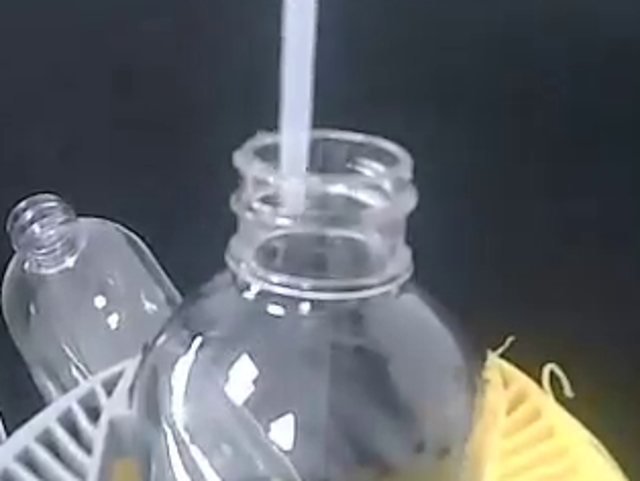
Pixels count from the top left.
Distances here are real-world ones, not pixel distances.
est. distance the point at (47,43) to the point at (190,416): 31.1 centimeters
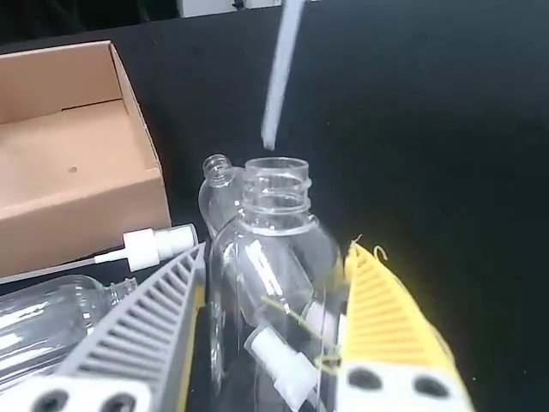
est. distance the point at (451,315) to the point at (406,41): 34.7 centimeters
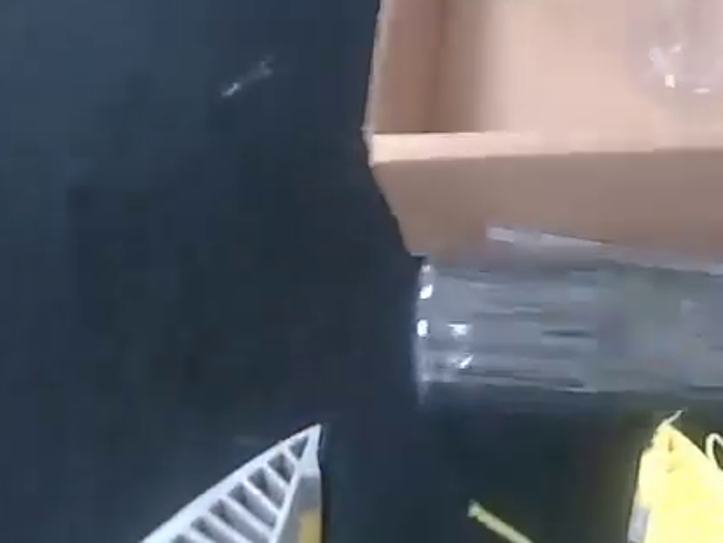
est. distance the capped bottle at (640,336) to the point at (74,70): 23.3 centimeters
